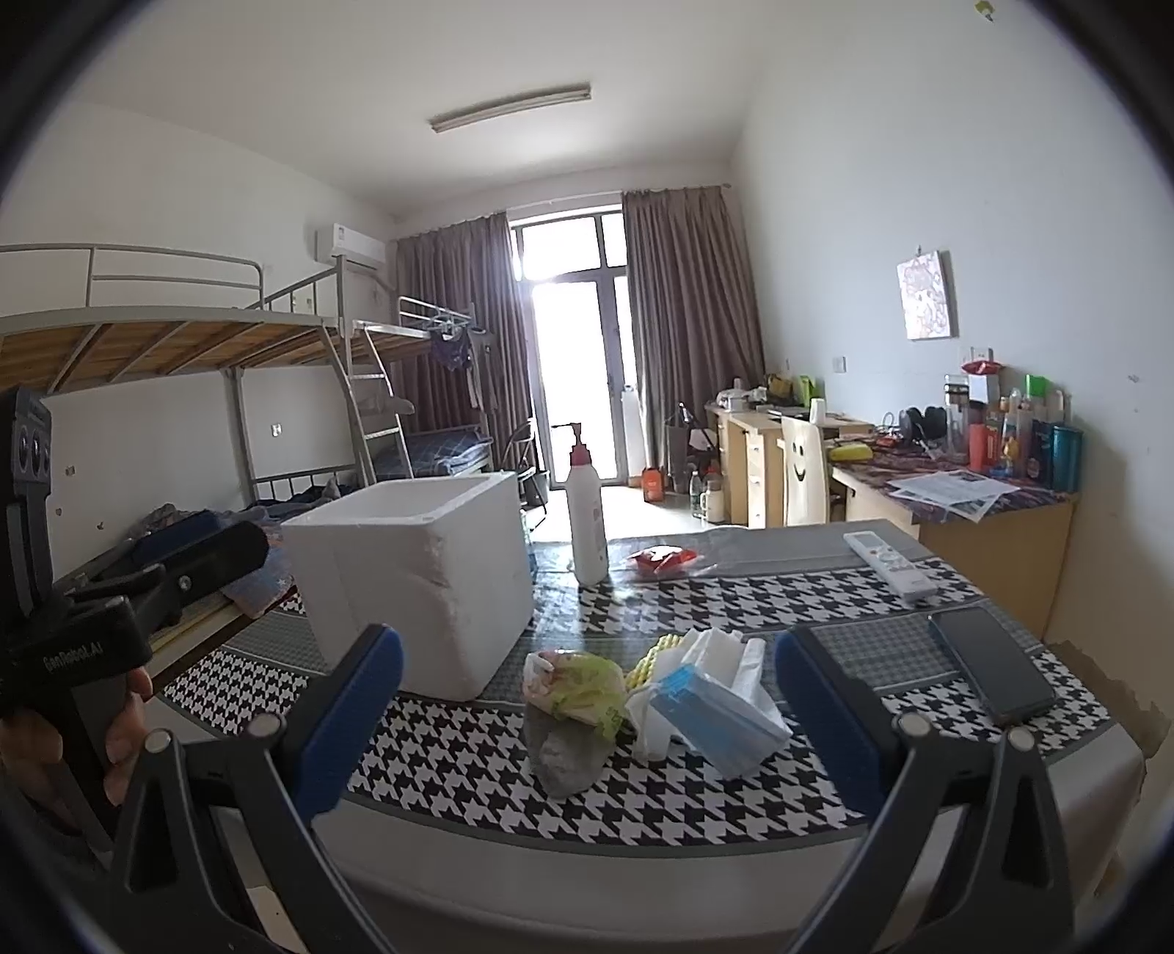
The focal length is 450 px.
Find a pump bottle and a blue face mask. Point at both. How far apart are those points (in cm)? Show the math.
Pump bottle: at (587, 514), depth ≈ 52.9 cm
Blue face mask: at (715, 715), depth ≈ 22.8 cm
Offset in the image plane ≈ 12.9 cm
Depth offset = 52.9 - 22.8 = 30.1 cm
Total distance = sqrt(offset in the image plane^2 + depth offset^2) = sqrt(12.9^2 + 30.1^2) = 32.7 cm
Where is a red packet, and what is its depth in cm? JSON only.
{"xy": [660, 561], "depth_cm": 54.5}
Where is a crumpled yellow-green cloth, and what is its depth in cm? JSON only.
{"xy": [580, 679], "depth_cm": 29.6}
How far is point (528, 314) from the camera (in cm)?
394.2
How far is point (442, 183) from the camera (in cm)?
329.0
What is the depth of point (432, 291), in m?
3.85
